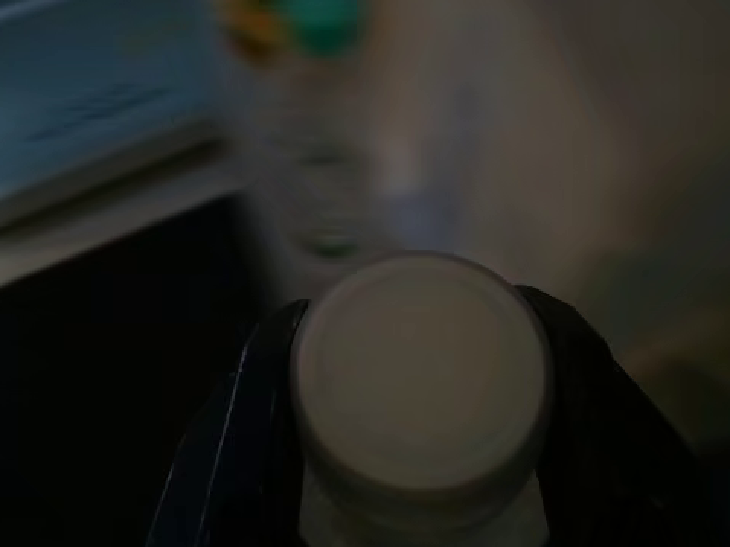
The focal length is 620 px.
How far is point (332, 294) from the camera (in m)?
0.085
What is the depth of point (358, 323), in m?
0.082
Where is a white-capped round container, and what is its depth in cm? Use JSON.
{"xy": [422, 375], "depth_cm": 7.7}
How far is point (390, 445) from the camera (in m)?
0.072
